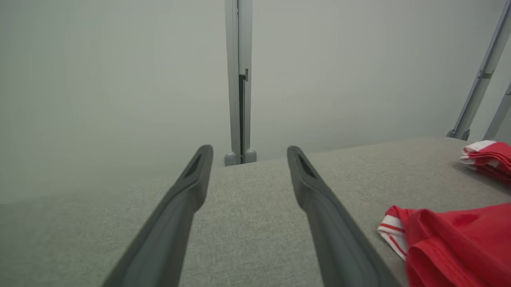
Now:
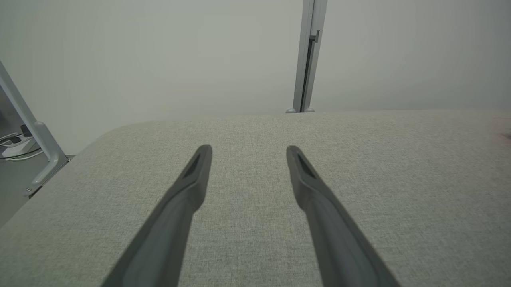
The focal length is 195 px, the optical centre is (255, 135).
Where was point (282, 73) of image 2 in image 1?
[213, 116]
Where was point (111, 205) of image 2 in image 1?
out of view
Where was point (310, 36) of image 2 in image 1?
[240, 75]
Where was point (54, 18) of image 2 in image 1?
out of view
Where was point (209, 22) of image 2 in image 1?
[114, 61]
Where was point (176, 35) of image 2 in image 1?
[70, 78]
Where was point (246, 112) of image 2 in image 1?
[176, 162]
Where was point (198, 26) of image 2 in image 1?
[100, 67]
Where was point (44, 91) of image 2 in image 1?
out of view
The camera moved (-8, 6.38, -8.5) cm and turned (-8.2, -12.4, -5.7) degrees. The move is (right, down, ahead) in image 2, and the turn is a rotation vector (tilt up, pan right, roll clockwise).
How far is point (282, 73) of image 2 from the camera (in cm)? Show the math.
Same point in image 1: (213, 116)
Lens distortion: small
Without the rotation = (213, 116) rotated by (8.2, 12.4, 5.7) degrees = (259, 86)
Parallax in x = 259 - 282 = -23 px
Pixels from centre = 259 - 255 = 4 px
Depth = (focal length × move right - pixels from centre × move ahead) / parallax = (195 × (-8) - 4 × (-8.5)) / (-23) = (-1560 - (-34)) / (-23) = -1526 / (-23) = 66.3 cm
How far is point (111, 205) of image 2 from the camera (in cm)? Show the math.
Same point in image 1: out of view, so can't triangulate
Depth ≈ 23.5 cm
